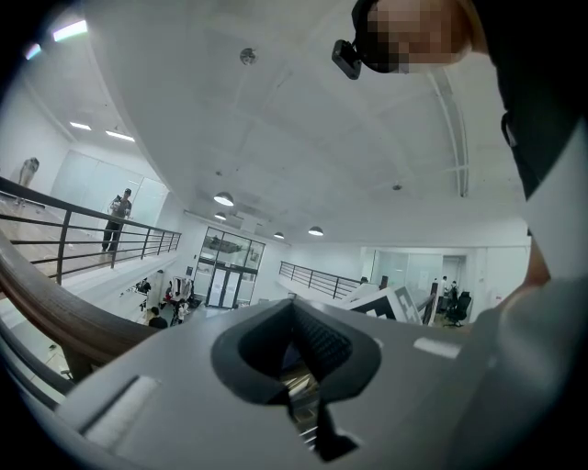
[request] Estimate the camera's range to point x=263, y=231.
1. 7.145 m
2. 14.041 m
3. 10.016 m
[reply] 1. 7.145 m
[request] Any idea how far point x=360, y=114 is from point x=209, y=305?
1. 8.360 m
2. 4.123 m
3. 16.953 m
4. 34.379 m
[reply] 1. 8.360 m
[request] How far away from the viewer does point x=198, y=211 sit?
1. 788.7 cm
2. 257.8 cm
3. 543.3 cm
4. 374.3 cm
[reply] 3. 543.3 cm
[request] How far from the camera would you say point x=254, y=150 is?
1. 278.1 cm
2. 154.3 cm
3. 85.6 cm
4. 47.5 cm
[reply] 1. 278.1 cm
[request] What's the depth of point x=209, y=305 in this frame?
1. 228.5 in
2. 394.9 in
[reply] 1. 228.5 in
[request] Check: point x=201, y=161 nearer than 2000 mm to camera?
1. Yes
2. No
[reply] 2. No
